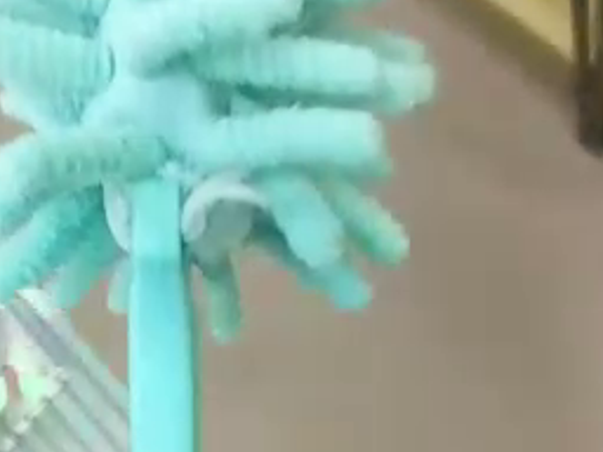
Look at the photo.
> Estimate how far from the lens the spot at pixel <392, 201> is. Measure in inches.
Approximately 26.2 in
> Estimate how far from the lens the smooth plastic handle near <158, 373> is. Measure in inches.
Approximately 4.8 in
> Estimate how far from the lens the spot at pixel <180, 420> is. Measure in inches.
Approximately 4.7 in
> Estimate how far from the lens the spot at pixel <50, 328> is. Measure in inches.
Approximately 35.7 in
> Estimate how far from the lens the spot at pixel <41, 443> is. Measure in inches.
Approximately 35.0 in
